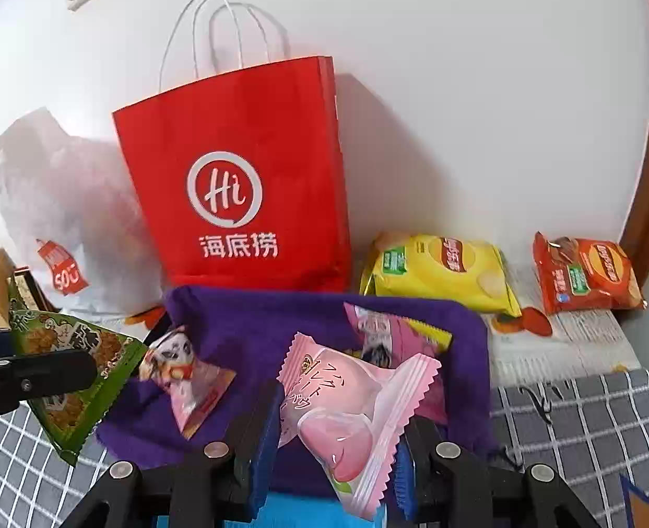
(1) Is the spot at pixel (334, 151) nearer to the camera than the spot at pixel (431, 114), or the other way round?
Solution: the spot at pixel (334, 151)
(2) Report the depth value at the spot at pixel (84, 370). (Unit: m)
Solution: approx. 0.111 metres
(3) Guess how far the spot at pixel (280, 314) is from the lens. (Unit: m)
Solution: approx. 0.356 metres
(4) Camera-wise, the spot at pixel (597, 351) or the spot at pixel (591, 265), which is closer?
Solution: the spot at pixel (597, 351)
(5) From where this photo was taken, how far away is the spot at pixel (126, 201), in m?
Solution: approx. 0.375 metres
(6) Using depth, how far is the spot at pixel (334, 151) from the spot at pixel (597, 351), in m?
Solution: approx. 0.370 metres
